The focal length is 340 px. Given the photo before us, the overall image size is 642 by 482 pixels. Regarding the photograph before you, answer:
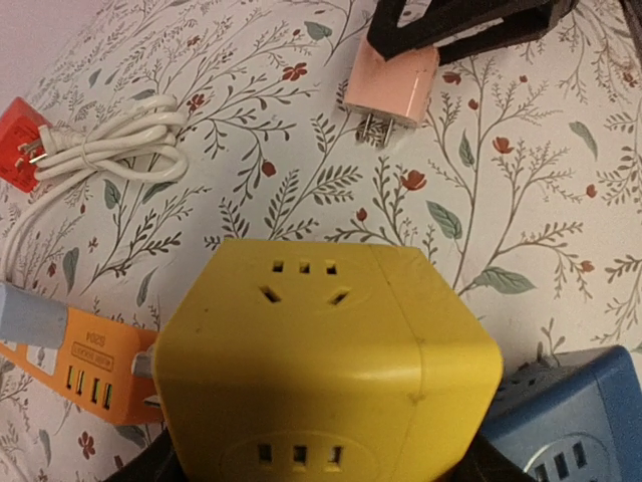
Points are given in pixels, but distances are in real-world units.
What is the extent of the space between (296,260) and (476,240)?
10.6 cm

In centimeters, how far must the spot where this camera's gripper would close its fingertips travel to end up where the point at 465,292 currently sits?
8.6

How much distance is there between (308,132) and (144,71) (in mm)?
194

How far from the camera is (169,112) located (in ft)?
0.588

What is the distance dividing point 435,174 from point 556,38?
168 mm

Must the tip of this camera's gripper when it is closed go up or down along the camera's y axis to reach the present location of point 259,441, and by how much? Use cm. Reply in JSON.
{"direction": "up", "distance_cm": 1.7}

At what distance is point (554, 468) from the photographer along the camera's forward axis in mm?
64

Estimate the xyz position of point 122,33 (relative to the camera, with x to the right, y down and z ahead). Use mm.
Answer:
(-237, -247, 319)

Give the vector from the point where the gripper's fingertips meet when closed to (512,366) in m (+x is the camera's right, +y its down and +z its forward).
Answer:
(0.084, 0.004, 0.032)

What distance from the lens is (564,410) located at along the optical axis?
0.225 feet

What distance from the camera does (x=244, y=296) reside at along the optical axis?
63mm

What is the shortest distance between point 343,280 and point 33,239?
0.289 meters

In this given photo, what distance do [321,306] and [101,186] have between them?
232 millimetres

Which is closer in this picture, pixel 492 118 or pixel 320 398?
pixel 320 398

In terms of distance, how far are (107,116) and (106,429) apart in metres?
0.248

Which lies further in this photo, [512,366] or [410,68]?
[410,68]

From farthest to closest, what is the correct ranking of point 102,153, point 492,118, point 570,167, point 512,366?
point 102,153 → point 492,118 → point 570,167 → point 512,366

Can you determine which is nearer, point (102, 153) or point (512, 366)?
point (512, 366)

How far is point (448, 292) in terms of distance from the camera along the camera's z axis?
6.9cm

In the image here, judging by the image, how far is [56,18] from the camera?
462mm

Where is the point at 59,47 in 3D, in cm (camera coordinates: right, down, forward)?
(-41.2, -30.1, 37.9)

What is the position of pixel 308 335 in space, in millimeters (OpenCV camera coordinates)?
(-2, 16, 53)

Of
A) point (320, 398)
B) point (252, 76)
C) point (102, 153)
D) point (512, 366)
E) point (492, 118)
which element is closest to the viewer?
point (320, 398)

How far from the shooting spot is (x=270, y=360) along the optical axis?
0.048 meters

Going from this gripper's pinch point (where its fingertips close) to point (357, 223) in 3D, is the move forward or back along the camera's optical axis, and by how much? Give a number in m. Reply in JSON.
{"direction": "forward", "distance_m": 0.072}

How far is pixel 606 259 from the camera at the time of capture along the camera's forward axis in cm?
12.9

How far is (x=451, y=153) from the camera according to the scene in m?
0.168
